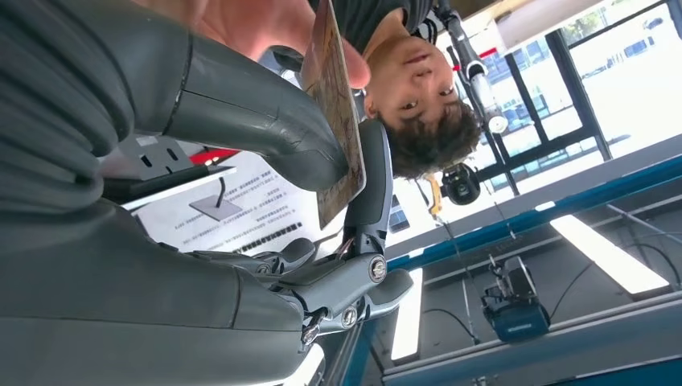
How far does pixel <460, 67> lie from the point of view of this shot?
1.575 metres.
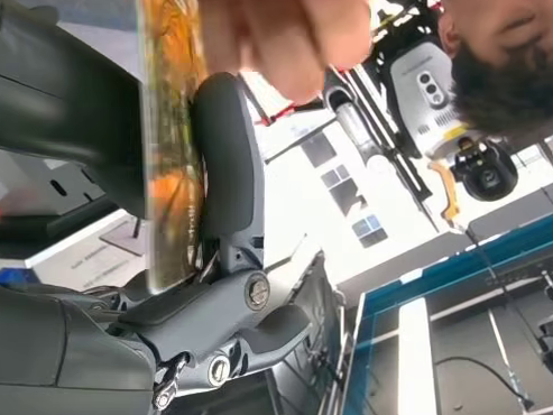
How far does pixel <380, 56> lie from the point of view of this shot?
1.693 metres.
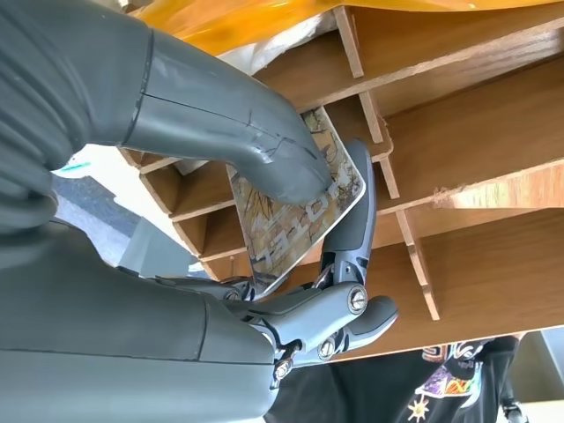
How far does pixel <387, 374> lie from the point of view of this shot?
0.639 metres.
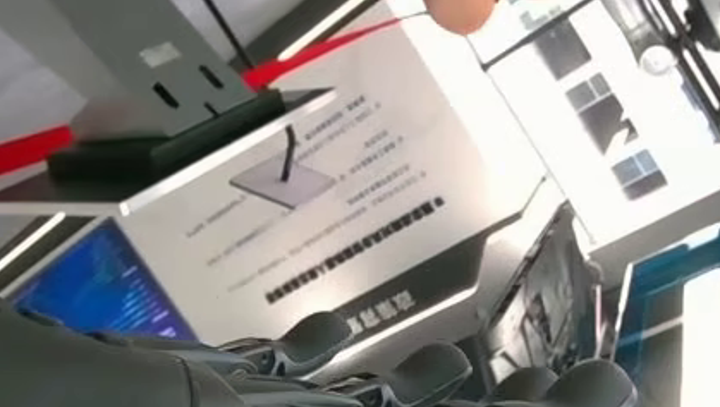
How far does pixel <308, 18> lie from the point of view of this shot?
4.561 metres.
